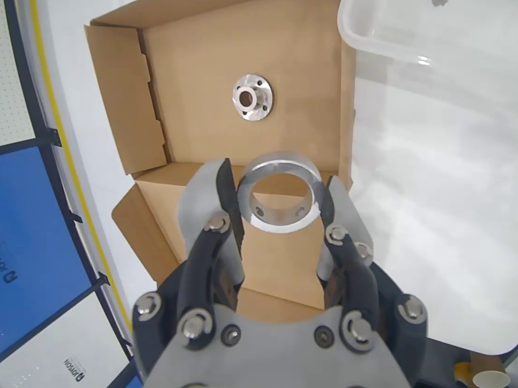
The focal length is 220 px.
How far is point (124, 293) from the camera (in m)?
1.754
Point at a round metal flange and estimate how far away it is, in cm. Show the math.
Pixel: (252, 97)
Opposite edges: (242, 76), (263, 118)
Apparent size = √((263 - 242)² + (118 - 76)²) = 47 px
Real size ≈ 5.7 cm
Distance from the camera = focal length · real size / apparent size = 220 · 5.7 / 47 = 26.7 cm
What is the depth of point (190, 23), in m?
0.272
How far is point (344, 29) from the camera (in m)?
0.156
